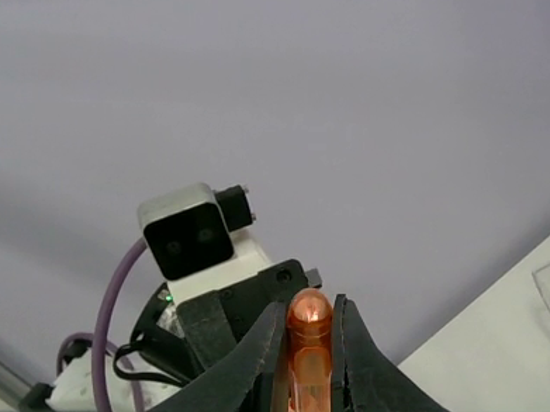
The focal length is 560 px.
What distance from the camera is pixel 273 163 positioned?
2.367 feet

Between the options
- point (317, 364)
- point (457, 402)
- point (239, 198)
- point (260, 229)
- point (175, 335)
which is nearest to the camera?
point (317, 364)

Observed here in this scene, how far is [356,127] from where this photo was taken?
0.72m

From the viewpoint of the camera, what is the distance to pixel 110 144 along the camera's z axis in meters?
0.69

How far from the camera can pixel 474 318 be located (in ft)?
2.40

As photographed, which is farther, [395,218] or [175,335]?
[395,218]

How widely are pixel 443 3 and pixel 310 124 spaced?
226mm

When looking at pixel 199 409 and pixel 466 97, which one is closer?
pixel 199 409

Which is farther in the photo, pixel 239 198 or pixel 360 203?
pixel 360 203

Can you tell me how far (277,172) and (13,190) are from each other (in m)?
0.32

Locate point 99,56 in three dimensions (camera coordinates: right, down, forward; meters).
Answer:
(-0.197, -0.168, 0.663)

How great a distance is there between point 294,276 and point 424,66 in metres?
0.51

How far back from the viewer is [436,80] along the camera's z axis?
71.7 cm

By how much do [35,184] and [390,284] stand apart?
47.4 cm

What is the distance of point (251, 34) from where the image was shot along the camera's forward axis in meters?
0.68

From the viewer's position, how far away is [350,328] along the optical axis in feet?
0.39

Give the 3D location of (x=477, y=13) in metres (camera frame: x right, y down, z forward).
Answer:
(0.259, -0.247, 0.701)

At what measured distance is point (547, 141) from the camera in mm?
750

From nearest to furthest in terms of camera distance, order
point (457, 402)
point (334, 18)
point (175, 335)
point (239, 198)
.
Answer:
point (239, 198) < point (175, 335) < point (457, 402) < point (334, 18)

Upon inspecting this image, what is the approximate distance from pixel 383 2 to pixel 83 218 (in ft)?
1.49

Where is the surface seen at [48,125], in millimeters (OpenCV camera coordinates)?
(-259, -91, 675)

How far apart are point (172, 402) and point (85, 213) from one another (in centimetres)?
65.9

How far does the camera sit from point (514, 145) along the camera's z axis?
2.450 feet
